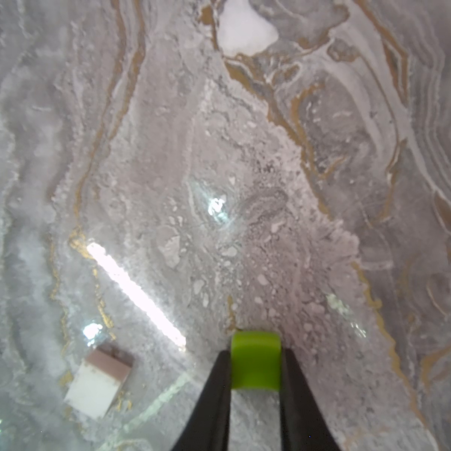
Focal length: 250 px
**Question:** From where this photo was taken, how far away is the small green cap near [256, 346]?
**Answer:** 9.0 centimetres

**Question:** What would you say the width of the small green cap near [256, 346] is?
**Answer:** 1.7 centimetres

